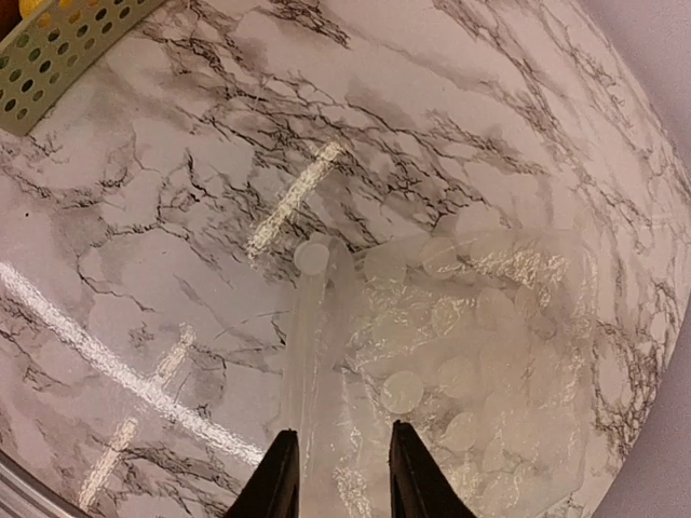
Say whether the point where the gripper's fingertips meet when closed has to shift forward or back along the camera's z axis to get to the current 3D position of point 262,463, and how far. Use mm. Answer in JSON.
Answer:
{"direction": "back", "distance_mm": 19}

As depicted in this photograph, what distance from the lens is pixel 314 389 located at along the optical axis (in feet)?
0.741

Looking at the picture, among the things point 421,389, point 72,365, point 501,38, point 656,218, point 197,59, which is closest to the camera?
point 72,365

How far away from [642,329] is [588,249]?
158mm

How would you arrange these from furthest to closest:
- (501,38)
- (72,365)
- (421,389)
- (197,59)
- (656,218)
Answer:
1. (656,218)
2. (501,38)
3. (421,389)
4. (197,59)
5. (72,365)

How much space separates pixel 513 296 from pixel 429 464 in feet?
0.752

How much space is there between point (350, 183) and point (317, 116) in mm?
50

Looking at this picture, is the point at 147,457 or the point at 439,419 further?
the point at 439,419

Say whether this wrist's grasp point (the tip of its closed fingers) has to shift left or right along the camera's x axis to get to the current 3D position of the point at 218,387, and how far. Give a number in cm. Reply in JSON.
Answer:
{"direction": "left", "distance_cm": 7.3}

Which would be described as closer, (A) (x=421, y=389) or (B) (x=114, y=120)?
(B) (x=114, y=120)

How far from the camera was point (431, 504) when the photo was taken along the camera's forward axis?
0.061 metres

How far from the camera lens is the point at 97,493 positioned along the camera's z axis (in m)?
0.182

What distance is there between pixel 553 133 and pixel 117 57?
1.174 feet

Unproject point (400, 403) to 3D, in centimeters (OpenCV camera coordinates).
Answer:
(4.4, 10.1, 24.2)

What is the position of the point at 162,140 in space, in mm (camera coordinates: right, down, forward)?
(-106, -70, 203)

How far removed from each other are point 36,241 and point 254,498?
0.214 metres

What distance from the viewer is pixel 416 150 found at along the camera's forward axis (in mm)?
248

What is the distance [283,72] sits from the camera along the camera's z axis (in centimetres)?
22.4

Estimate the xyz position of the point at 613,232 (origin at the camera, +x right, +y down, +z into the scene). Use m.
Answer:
(0.288, -0.025, 0.313)

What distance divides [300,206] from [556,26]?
1.151 ft

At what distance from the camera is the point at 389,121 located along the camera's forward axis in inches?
9.58

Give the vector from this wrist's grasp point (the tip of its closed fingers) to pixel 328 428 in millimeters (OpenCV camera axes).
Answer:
(-6, 62, 134)

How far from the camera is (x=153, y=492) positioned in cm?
19.4

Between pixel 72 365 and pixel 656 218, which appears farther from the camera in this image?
pixel 656 218

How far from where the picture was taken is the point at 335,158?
0.763 ft

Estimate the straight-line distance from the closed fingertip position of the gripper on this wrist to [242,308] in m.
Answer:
0.136

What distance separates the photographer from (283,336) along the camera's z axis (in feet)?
0.726
